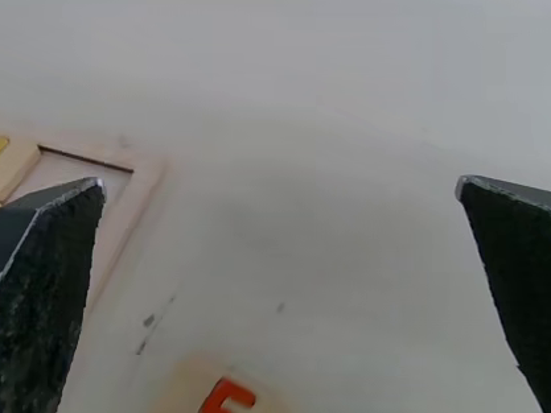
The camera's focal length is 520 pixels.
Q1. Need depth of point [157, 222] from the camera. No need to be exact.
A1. ~17 cm

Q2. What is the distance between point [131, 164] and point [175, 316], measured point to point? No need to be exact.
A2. ~6 cm

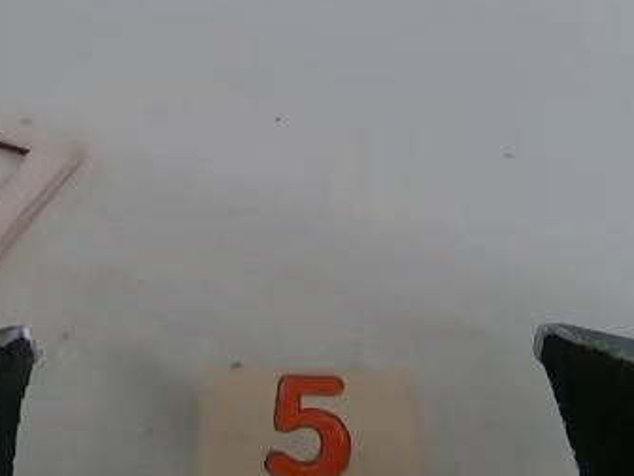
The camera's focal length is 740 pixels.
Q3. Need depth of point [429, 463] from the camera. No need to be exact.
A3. ~12 cm

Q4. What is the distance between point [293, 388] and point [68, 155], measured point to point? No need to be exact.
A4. ~8 cm

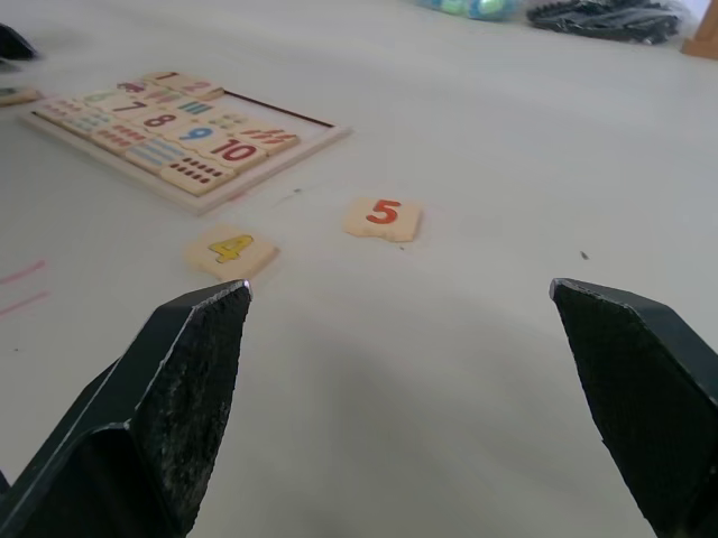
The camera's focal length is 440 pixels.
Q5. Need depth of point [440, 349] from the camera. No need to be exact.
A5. ~15 cm

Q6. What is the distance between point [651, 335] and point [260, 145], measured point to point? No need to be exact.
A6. ~25 cm

